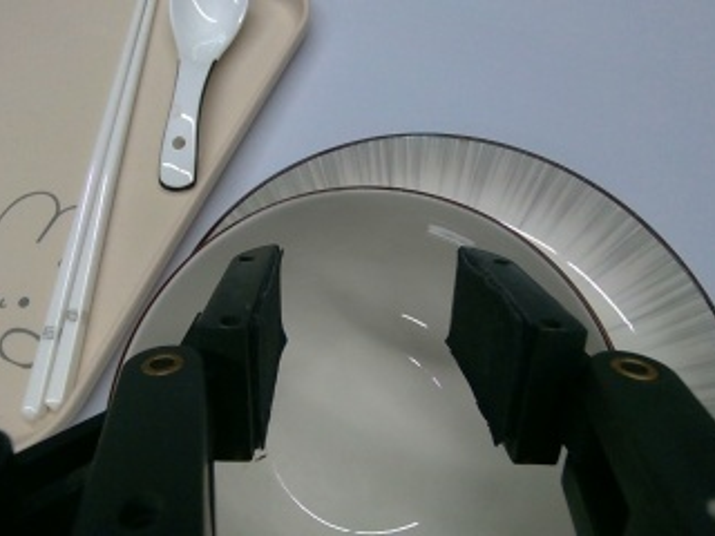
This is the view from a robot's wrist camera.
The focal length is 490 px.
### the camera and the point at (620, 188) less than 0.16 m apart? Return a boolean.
false

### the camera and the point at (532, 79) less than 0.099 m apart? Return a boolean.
false

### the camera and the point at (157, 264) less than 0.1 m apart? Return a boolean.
false

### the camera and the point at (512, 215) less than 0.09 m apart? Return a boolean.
false

